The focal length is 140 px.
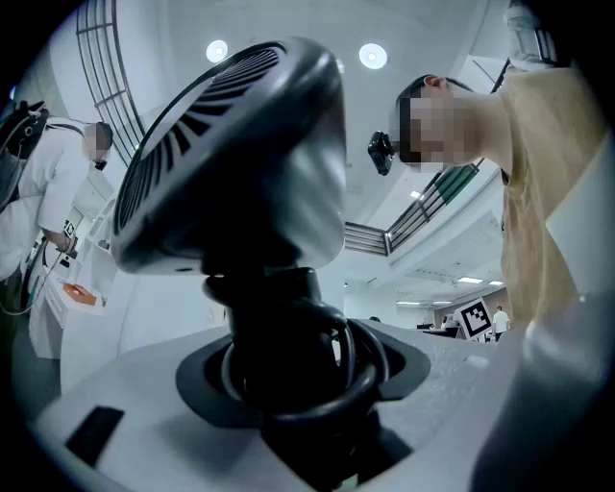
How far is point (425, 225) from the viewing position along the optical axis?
2.413 meters

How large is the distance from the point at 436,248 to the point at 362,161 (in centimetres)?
322.3

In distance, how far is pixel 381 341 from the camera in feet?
0.232

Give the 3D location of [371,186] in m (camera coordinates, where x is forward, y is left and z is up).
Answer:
(4.397, -2.119, 2.010)

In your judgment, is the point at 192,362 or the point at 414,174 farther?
the point at 414,174

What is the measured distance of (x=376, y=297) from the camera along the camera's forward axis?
364.1cm

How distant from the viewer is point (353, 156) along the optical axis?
381.3 cm

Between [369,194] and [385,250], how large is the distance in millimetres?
2274

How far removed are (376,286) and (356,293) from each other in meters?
0.549

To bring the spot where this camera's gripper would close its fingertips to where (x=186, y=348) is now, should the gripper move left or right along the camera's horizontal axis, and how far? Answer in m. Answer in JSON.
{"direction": "left", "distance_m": 0.073}

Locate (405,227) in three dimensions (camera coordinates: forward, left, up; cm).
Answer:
(299.2, -226.4, 46.4)

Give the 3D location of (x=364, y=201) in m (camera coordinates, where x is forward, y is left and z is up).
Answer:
(4.591, -1.923, 1.552)

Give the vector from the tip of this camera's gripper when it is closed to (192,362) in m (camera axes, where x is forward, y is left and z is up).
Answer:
(-0.064, 0.062, -0.001)

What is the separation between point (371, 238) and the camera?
10.860ft

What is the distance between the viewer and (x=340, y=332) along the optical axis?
8.4 centimetres

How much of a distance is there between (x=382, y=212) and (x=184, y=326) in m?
5.107

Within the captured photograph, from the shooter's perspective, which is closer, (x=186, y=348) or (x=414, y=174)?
(x=186, y=348)

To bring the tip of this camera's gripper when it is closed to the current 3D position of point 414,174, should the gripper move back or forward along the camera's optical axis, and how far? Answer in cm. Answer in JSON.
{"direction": "forward", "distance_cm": 318.2}

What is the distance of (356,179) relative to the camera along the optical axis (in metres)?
4.363

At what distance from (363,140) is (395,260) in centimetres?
326.4

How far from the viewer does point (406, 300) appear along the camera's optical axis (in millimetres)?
4148

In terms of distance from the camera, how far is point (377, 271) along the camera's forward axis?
292.8cm

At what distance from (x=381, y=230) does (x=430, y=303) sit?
12.244ft
